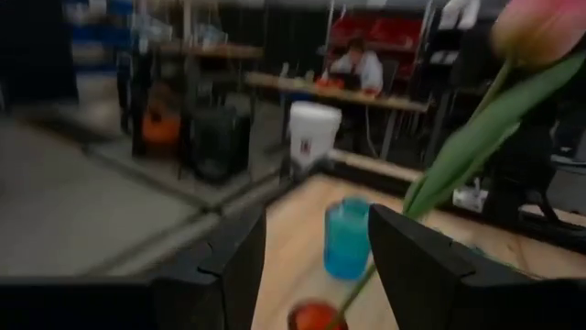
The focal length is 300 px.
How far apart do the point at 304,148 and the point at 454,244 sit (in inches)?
98.68

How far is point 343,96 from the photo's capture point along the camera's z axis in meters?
2.618

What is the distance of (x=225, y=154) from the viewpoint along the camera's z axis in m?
2.358

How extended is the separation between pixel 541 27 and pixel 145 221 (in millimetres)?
2023

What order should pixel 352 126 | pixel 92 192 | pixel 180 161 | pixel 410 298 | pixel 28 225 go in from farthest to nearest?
pixel 352 126 → pixel 180 161 → pixel 92 192 → pixel 28 225 → pixel 410 298

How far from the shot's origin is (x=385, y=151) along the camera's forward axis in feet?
9.564

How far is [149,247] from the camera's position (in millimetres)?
1610

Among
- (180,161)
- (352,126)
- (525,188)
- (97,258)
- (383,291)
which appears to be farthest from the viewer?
(352,126)

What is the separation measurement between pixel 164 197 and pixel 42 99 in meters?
2.775

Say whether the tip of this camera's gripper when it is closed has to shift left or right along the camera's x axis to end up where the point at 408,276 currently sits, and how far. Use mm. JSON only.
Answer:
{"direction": "right", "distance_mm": 20}

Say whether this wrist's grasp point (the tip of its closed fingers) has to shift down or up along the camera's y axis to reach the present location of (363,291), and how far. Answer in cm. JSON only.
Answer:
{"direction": "down", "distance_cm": 13.0}

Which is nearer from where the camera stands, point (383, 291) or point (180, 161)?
point (383, 291)

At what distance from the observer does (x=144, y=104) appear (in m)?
2.610

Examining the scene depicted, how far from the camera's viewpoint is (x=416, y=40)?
3.267 metres

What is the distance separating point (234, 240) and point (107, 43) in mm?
5130

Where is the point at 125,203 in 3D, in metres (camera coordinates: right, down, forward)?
(-1.141, 0.239, 1.989)

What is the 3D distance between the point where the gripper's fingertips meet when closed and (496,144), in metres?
0.108

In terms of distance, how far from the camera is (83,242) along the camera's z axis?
62.74 inches

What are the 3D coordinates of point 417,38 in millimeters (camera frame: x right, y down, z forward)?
(1352, -1433, 3259)

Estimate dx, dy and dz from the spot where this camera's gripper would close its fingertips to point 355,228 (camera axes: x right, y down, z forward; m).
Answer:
(0.061, 0.052, 0.236)

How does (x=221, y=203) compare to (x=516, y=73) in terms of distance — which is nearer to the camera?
(x=516, y=73)

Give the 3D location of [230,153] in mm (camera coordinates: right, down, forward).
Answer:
(-521, -114, 2396)

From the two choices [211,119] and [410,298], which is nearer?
[410,298]

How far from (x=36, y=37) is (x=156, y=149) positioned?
2.237 meters

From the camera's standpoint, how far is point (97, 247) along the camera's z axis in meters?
1.560

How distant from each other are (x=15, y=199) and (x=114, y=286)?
257.7cm

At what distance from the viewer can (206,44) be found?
352.6 centimetres
